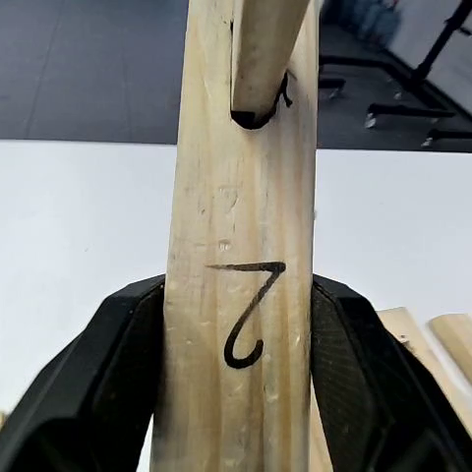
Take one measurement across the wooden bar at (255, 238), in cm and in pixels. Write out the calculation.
True size ≈ 4.0 cm
Edges: (170, 234), (311, 242)
Size in pixels = √((311 - 170)² + (242 - 234)²) = 141 px
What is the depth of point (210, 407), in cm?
7.6
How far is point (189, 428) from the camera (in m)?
0.076
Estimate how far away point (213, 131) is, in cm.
8.6
